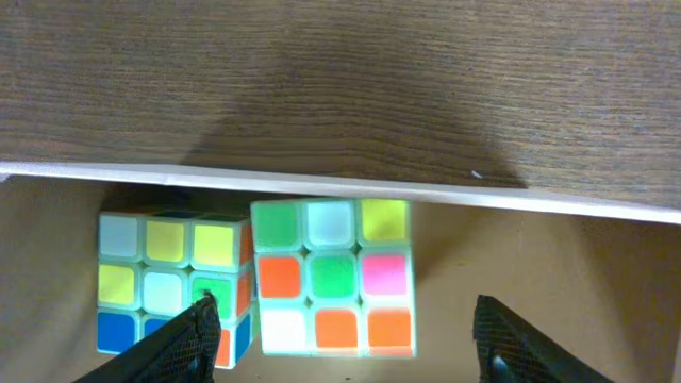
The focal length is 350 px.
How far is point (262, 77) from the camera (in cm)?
18.0
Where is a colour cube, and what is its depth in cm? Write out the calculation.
Position in the image: (332, 244)
Endpoints: (258, 282), (412, 275)
Apparent size = sqrt((412 - 258)^2 + (282 - 275)^2) = 154 px
Actual size: about 5.5 cm
Depth = focal length * actual size / apparent size = 350 * 5.5 / 154 = 12.5 cm
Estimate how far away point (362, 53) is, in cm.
17.5
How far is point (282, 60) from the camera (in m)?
0.18
